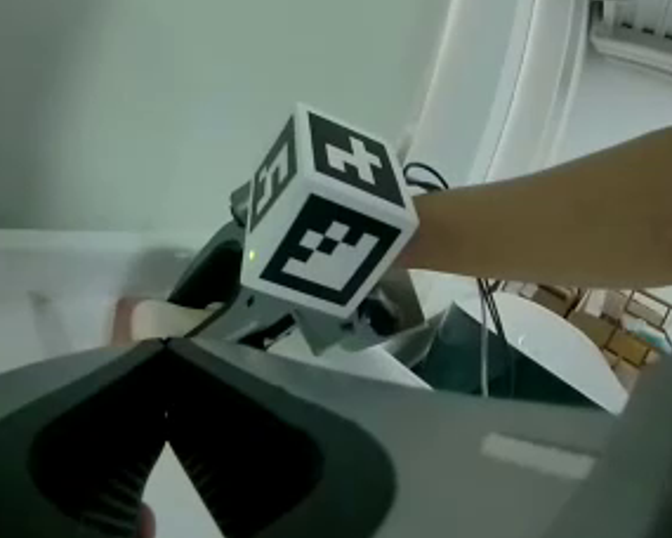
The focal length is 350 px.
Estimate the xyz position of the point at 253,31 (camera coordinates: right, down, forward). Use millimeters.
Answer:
(-102, -368, 476)

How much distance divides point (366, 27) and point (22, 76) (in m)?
0.70

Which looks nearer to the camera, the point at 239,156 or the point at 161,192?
the point at 161,192

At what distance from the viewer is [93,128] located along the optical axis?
351mm

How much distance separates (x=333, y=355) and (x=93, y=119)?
0.39 metres

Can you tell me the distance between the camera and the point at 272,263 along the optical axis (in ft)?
0.57

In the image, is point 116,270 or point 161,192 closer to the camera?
point 116,270

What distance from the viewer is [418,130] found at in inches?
44.16

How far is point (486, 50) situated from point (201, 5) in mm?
909

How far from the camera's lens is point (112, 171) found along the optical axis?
0.41 meters

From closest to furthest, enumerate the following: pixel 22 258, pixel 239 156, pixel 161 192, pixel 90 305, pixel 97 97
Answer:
pixel 22 258, pixel 90 305, pixel 97 97, pixel 161 192, pixel 239 156

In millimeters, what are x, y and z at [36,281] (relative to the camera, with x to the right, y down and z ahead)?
(-219, 23, 210)

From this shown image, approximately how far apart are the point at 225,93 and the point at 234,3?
0.466ft

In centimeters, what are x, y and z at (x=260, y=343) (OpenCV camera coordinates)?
(-4.6, 4.9, 23.4)

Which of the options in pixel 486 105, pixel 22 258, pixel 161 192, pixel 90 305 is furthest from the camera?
pixel 486 105

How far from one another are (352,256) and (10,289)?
242mm

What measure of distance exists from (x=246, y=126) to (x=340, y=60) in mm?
278

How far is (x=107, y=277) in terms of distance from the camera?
26.0 centimetres

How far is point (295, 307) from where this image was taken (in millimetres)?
214

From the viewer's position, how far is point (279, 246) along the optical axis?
0.17 metres

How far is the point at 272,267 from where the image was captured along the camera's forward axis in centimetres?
17.4

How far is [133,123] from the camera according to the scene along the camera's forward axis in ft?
1.30
